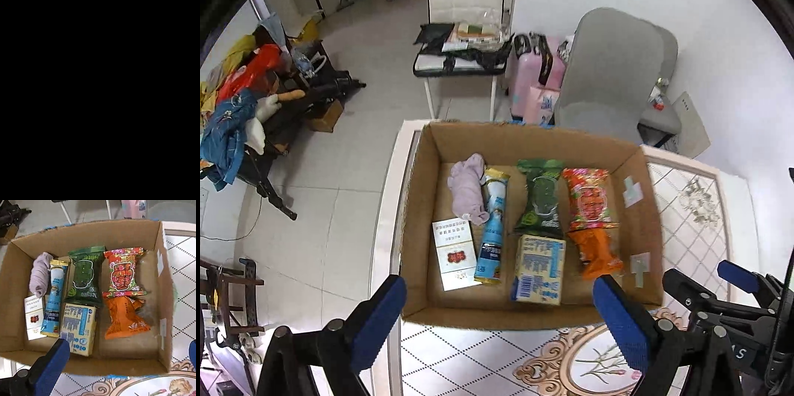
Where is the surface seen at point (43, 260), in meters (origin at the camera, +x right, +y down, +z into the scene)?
(-0.135, -0.087, 0.351)

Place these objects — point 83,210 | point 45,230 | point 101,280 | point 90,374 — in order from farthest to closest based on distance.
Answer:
1. point 83,210
2. point 101,280
3. point 45,230
4. point 90,374

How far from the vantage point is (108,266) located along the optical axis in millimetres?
347

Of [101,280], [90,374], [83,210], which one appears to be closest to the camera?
[90,374]

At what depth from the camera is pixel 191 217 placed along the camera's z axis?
24.69 inches

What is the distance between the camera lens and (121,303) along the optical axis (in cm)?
26.9

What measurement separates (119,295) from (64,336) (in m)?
0.135

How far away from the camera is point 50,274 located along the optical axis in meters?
0.364

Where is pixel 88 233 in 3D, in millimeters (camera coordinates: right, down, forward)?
(-23, -128, 291)

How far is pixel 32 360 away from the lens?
0.257 m

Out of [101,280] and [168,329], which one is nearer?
[168,329]

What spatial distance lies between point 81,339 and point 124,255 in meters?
0.190

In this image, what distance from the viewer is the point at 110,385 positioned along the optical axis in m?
0.301

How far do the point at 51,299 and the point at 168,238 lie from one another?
31.2 cm

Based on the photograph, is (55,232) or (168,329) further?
(55,232)

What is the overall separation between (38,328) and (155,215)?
74.1 centimetres

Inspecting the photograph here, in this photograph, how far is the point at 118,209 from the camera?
1.250 m

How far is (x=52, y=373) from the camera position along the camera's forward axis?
89 mm

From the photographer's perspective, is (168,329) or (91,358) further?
(91,358)

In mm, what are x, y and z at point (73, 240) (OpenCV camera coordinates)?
(-56, -123, 314)

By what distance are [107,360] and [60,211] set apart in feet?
5.225

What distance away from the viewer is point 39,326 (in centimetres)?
34.2

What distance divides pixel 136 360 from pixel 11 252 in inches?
14.38
